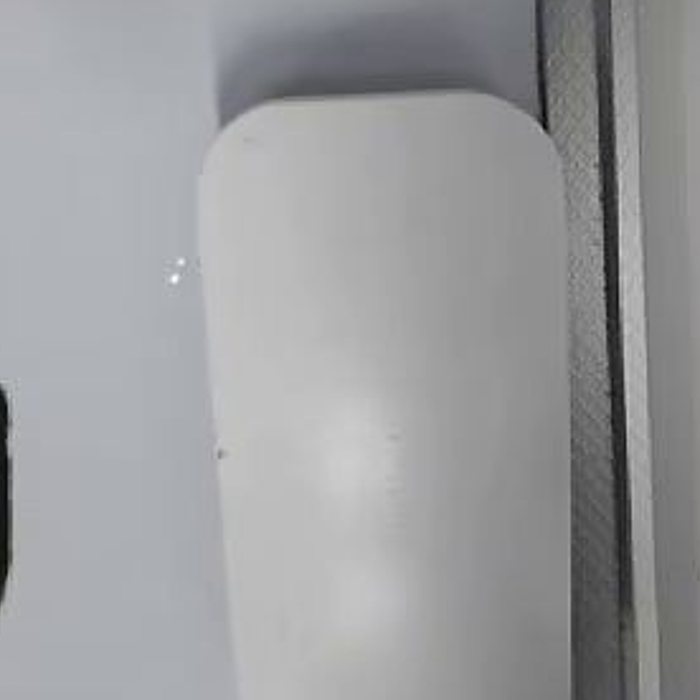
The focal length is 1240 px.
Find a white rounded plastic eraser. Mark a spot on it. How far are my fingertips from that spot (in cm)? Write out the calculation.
Where the fingertips would meet: at (359, 430), depth ≈ 12.1 cm
White rounded plastic eraser: at (384, 242), depth ≈ 21.5 cm
Ahead = object depth − fingertip depth = 21.5 − 12.1 = 9.4 cm
Right of the fingertips ≈ 0.3 cm
Down from the fingertips ≈ -1.3 cm
Distance = √(ahead² + right² + down²) = √(9.4² + 0.3² + (-1.3)²) = 9.5 cm
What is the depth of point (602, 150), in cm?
22.7
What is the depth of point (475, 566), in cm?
22.7
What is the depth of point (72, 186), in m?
0.22
